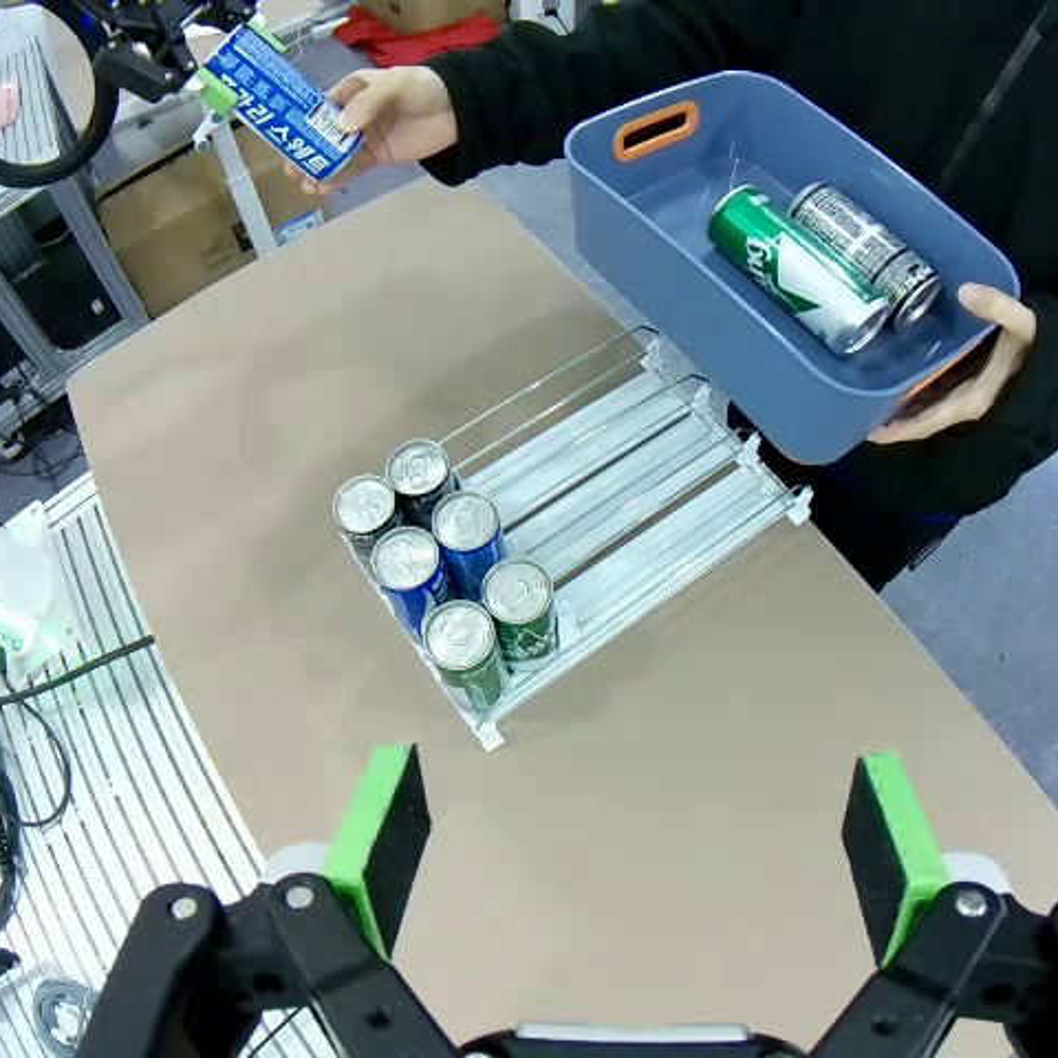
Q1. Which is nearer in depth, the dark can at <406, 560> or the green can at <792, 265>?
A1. The green can.

